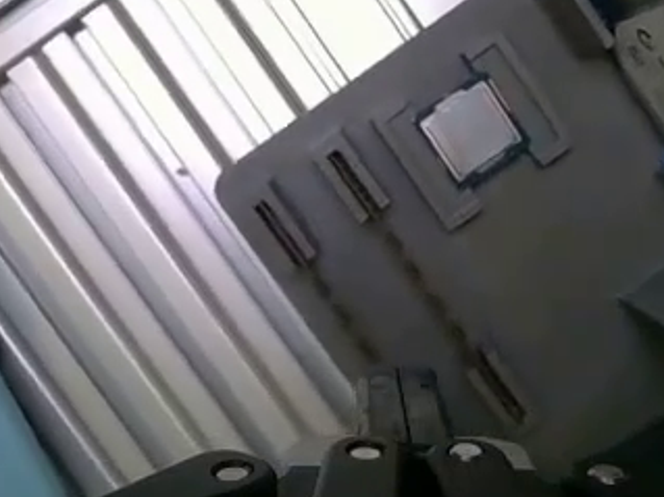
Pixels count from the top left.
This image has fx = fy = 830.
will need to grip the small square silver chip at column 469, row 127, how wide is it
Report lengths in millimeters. I'd put it at 34 millimeters.
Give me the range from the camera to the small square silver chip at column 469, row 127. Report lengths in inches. It's about 13.3 inches away.
